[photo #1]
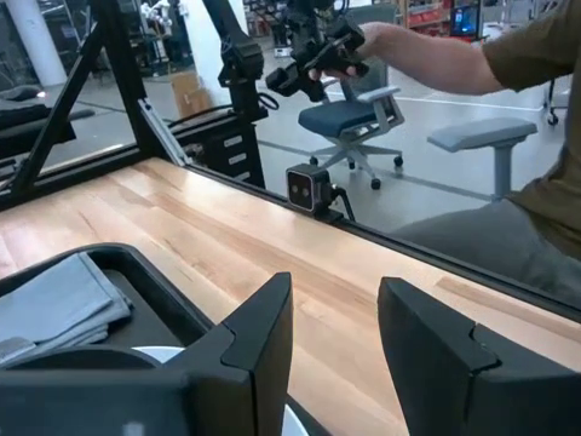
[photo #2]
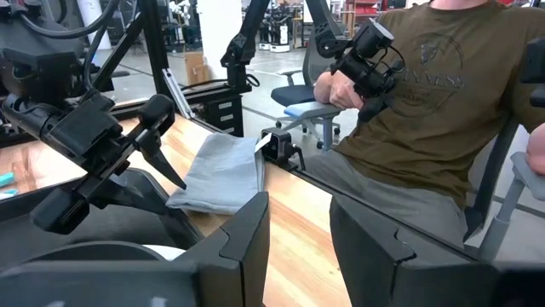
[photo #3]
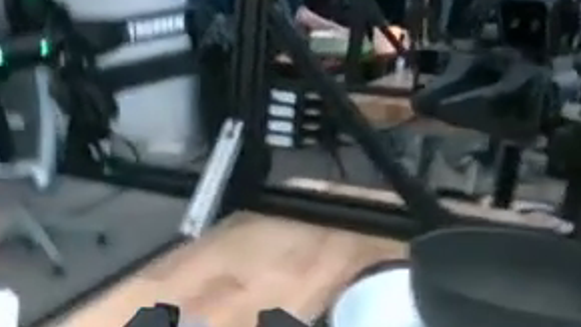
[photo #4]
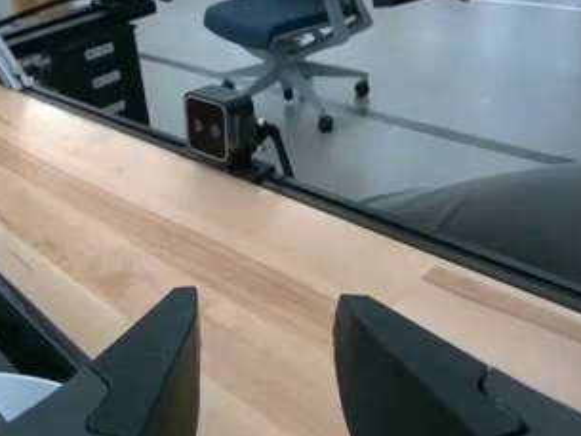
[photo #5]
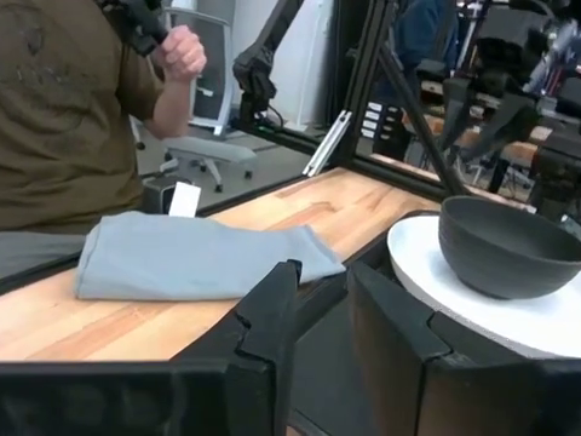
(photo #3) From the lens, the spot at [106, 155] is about 90.3 centimetres away.
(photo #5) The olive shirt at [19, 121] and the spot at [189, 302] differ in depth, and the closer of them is the spot at [189, 302].
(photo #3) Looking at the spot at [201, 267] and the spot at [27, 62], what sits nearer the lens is the spot at [201, 267].
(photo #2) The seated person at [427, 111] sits 51.7 centimetres from the camera.
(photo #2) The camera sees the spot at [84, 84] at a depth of 26.3 centimetres.
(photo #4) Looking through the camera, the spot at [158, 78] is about 281.4 centimetres away.
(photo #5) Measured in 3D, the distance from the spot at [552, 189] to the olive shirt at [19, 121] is 80.5 centimetres.
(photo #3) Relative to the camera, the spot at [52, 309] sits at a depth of 50.5 centimetres.
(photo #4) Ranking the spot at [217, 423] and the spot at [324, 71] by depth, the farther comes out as the spot at [324, 71].
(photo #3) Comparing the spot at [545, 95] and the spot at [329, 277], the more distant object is the spot at [329, 277].
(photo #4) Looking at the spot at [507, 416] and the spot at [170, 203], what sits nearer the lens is the spot at [507, 416].
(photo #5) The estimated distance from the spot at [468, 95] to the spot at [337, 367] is 30.2 centimetres.
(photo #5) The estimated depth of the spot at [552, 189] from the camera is 60.3 centimetres.
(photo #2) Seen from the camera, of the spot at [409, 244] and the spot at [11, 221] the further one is the spot at [11, 221].
